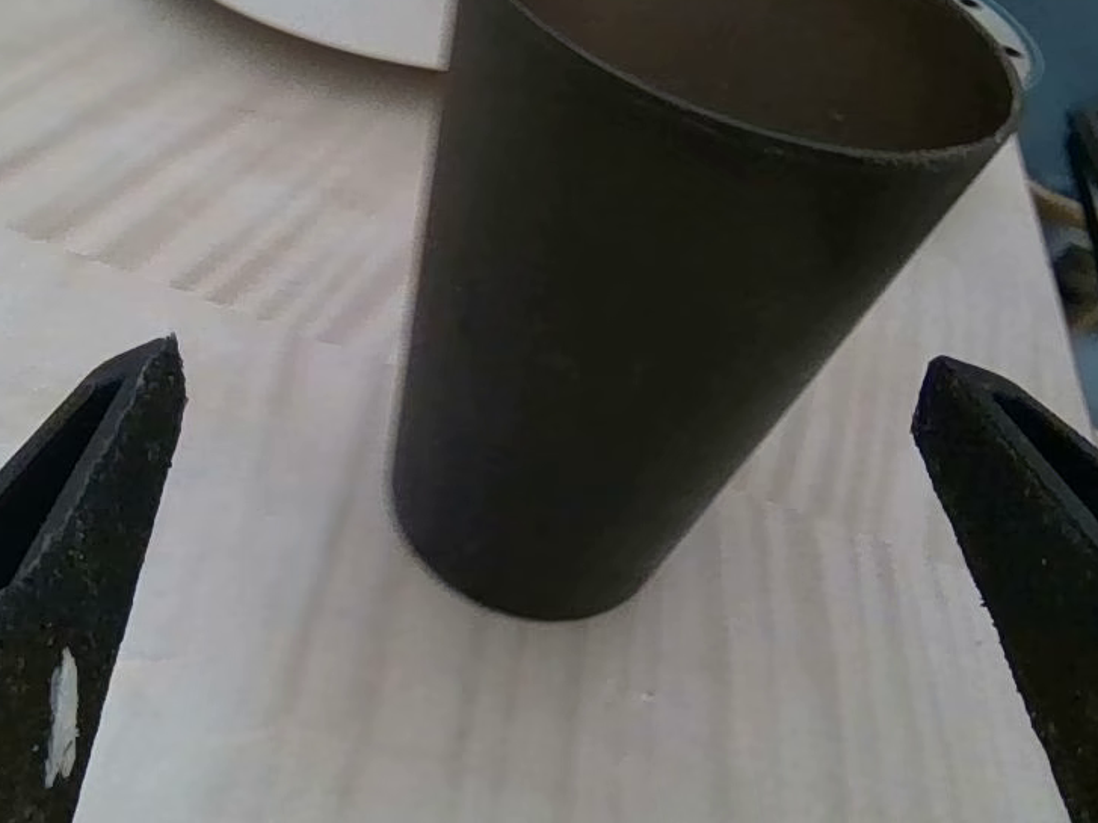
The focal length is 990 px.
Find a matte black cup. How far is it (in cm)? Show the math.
Location: (600, 367)
Opposite edges: (447, 88), (809, 381)
Apparent span = sqrt((809 - 447)^2 + (381 - 88)^2) = 466 px
Actual span ≈ 7.4 cm
Distance = focal length * actual span / apparent span = 990 * 7.4 / 466 = 15.7 cm
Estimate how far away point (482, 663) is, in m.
0.197
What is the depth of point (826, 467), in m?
0.254
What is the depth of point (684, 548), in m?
0.228
